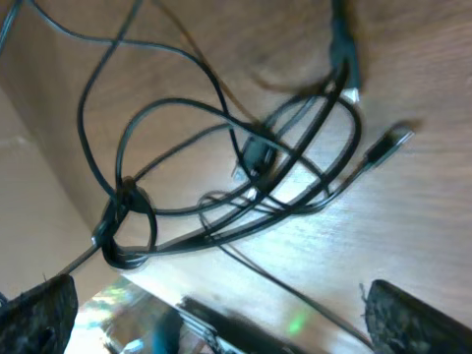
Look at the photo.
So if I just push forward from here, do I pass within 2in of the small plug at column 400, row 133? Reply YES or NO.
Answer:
NO
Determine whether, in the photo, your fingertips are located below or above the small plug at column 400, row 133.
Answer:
below
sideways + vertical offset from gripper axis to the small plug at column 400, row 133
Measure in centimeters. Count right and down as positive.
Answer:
(8.7, -2.5)
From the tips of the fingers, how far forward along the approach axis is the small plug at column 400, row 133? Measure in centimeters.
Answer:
8.1
